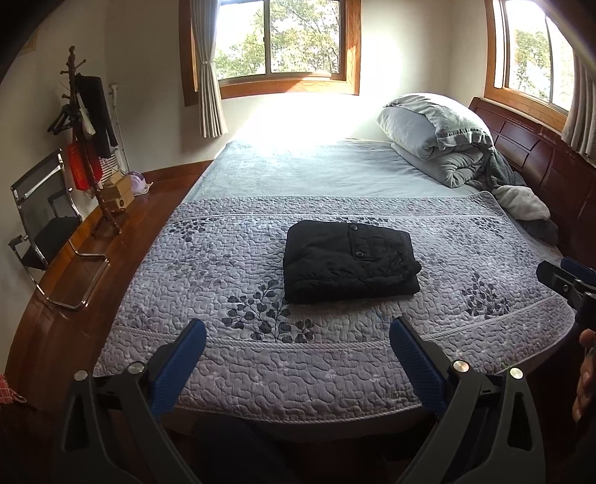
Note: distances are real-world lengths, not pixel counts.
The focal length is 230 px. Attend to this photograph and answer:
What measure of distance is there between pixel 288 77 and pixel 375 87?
2.689ft

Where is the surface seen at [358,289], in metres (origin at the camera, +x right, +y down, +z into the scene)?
(0.128, 0.074, 0.462)

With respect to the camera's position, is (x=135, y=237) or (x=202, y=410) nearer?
(x=202, y=410)

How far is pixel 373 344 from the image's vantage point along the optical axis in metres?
0.432

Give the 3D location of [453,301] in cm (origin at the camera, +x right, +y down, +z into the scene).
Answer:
(40.7, 12.5, 48.8)

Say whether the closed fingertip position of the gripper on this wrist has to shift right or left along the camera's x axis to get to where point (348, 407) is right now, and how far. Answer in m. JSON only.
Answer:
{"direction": "right", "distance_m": 0.094}

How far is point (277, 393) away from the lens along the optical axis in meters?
0.357

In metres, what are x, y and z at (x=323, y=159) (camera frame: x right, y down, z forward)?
(0.152, -0.543, 1.233)

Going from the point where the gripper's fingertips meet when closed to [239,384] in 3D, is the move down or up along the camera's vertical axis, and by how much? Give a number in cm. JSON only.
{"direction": "down", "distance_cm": 20.7}

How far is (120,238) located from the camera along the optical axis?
147.4 cm

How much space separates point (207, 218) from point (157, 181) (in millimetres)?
2008

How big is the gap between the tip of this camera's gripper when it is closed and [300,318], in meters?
0.358

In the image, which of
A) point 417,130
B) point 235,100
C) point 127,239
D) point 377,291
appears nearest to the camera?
point 377,291

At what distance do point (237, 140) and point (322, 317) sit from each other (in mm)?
1483

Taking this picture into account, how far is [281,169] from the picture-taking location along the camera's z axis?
43.86 inches

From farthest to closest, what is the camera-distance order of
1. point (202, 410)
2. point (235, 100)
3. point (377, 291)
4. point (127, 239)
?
point (235, 100) → point (127, 239) → point (377, 291) → point (202, 410)

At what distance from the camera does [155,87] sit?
1453mm

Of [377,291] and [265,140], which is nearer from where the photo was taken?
[377,291]

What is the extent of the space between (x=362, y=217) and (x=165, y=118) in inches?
85.60

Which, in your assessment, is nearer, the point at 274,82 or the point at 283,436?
the point at 283,436

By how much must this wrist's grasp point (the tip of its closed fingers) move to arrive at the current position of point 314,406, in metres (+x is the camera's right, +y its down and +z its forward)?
(0.031, 0.238, 0.212)

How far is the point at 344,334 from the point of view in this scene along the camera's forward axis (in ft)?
1.474

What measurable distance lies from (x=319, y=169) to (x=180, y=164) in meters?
1.749

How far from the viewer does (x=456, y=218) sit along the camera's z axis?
0.764m

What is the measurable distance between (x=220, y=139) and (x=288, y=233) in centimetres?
183.6

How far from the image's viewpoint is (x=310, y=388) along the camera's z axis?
0.364 metres

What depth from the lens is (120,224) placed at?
1.613 metres
